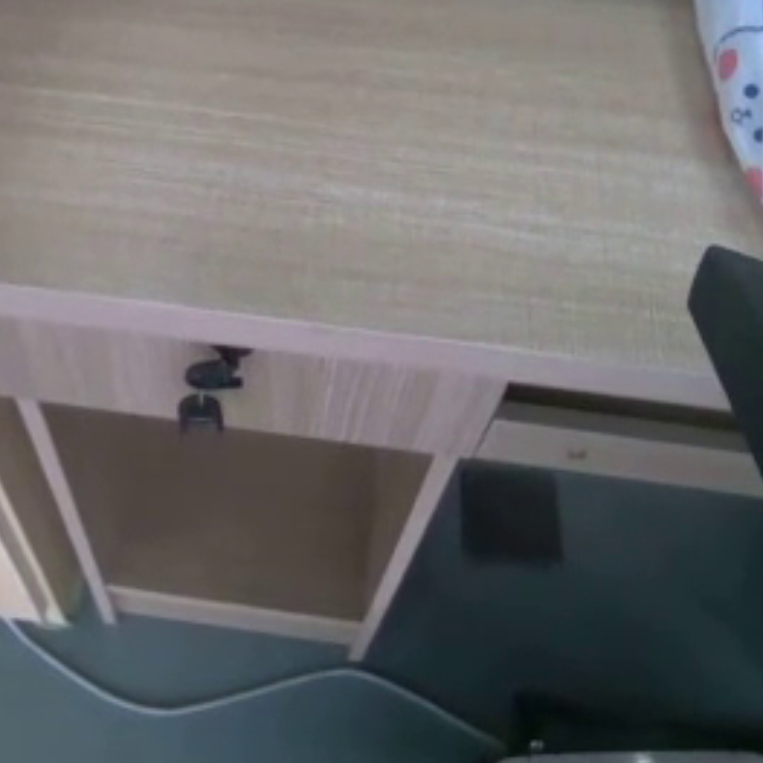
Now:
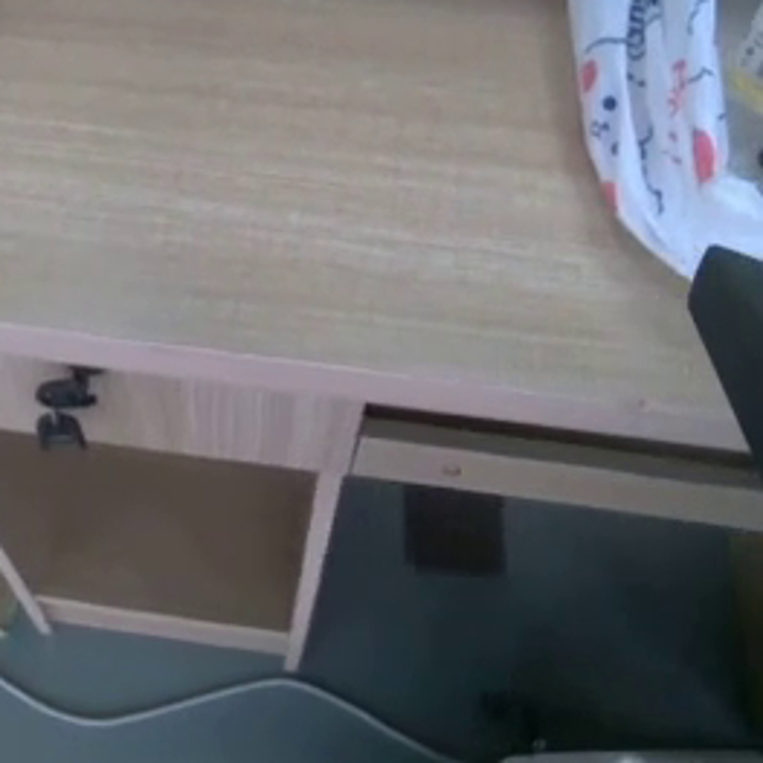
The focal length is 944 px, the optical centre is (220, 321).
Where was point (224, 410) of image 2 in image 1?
[362, 393]
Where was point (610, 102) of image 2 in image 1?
[752, 90]
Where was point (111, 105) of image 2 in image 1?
[248, 91]
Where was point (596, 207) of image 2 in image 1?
[734, 193]
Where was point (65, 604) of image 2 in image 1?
[135, 594]
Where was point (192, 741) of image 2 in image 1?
[261, 730]
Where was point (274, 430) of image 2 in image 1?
[407, 413]
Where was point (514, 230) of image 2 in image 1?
[656, 215]
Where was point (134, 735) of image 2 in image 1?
[203, 724]
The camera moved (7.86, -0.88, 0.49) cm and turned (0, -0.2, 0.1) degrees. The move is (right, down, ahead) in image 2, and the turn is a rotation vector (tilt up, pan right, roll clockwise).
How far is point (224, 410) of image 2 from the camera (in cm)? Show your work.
In image 1: (362, 393)
Lens distortion: small
Corrected for the turn = (362, 393) rotated by (0, 0.2, -0.1) degrees = (365, 393)
Parallax in x = 365 - 224 = 141 px
Pixels from centre = 365 - 220 = 145 px
Depth = (focal length * move right - pixels from centre * move ahead) / parallax = (944 * 7.86 - 145 * 0.49) / 141 = (7419.84 - 71.05) / 141 = 7348.79 / 141 = 52.1 cm
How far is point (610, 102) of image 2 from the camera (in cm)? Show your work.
In image 1: (752, 90)
Lens distortion: too large to triangulate
Depth ≈ 48.0 cm
